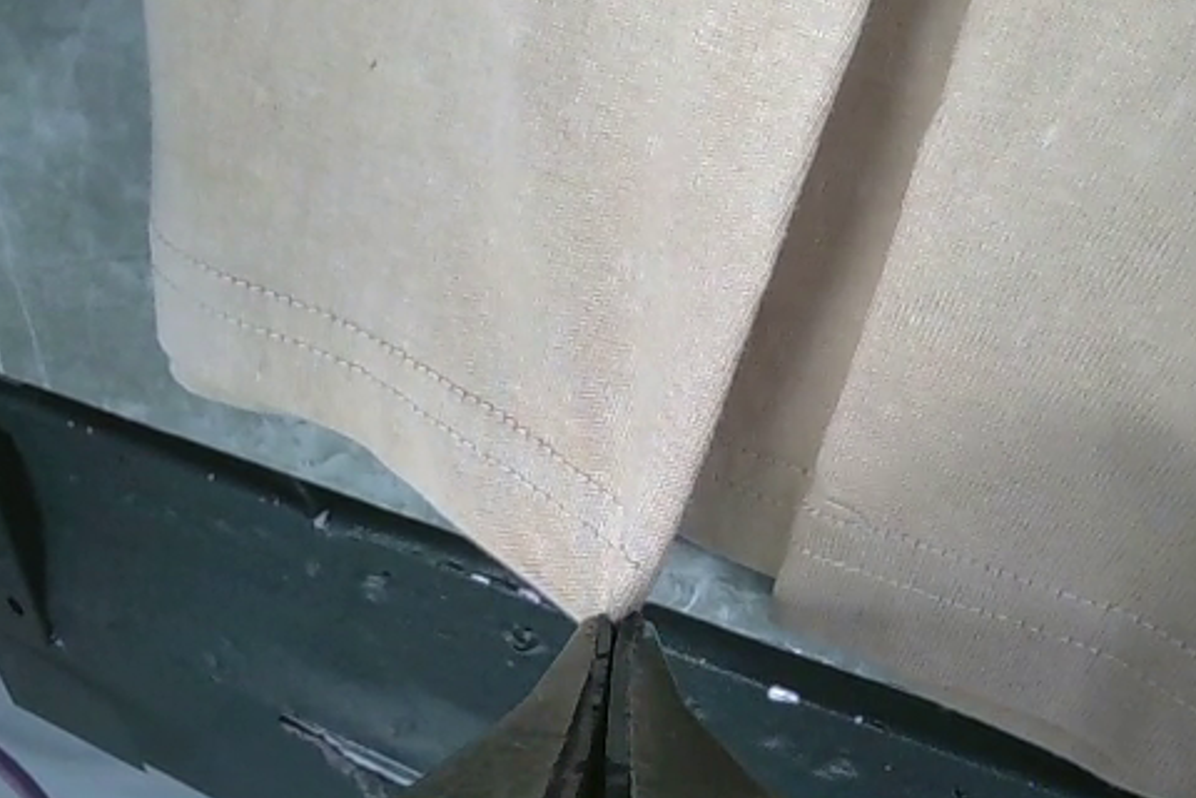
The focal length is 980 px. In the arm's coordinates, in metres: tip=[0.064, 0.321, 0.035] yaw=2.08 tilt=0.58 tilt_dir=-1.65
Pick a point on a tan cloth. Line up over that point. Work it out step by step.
Tan cloth: at (1067, 417)
Spot straight below the gripper: (694, 565)
Error right in the picture ≈ 0.052 m
Error up in the picture ≈ 0.041 m
Picture right, in the arm's axes = (cos(yaw), sin(yaw)) = (cos(2.08), sin(2.08)) = (-0.487, 0.873)
Picture up, in the arm's axes = (-sin(yaw), cos(yaw)) = (-0.873, -0.487)
Move = error right * picture right + error up * picture up = 0.052 * (-0.487, 0.873) + 0.041 * (-0.873, -0.487) = (-0.061, 0.025) m
New position = tip + move = (0.064, 0.321) + (-0.061, 0.025) = (0.003, 0.346) m
Distance to move = sqrt((-0.061)^2 + 0.025^2) = 0.066 m
Lined up before moving (within 0.02 m)? 0.066 >= 0.02, so no
